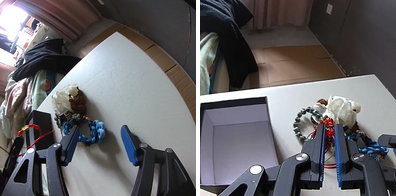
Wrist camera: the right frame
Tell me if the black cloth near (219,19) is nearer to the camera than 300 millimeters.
no

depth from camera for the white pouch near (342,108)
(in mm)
213 millimeters

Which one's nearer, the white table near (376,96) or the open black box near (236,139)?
the open black box

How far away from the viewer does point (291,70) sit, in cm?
105.8 centimeters

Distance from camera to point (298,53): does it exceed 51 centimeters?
yes

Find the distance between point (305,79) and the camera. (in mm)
999 millimeters

